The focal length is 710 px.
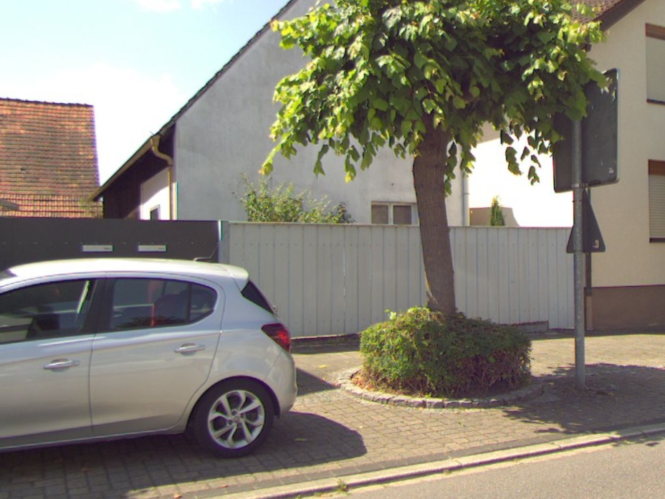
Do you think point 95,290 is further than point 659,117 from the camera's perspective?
No

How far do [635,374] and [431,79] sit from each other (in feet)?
15.2

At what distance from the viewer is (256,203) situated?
12.0 metres

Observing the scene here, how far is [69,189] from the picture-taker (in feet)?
96.2

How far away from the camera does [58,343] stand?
17.1ft

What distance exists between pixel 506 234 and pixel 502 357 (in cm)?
528

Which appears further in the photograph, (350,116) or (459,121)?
(350,116)

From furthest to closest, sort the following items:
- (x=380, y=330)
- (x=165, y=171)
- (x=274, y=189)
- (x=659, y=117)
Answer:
(x=659, y=117) → (x=165, y=171) → (x=274, y=189) → (x=380, y=330)

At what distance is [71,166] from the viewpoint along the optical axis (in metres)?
30.1

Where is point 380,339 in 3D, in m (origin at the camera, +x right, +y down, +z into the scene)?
(0.57, 0.99, 8.09)

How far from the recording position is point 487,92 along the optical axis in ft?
25.1

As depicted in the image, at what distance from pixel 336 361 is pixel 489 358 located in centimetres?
231

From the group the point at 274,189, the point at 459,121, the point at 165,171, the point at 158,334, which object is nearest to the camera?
the point at 158,334

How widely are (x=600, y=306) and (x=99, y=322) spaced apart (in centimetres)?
1067

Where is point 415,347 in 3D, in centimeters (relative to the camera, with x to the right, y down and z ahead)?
(94, 104, 778)

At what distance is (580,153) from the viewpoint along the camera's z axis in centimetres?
814

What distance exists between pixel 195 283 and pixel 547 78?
14.0 feet

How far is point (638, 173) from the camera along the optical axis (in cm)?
1381

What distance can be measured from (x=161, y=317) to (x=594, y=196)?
1002 centimetres

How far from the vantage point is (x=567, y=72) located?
25.5ft

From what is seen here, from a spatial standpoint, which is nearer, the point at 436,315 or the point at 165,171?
the point at 436,315

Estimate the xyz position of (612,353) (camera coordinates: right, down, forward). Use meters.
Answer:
(4.10, 1.47, 9.93)

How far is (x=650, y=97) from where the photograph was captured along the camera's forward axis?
13964mm
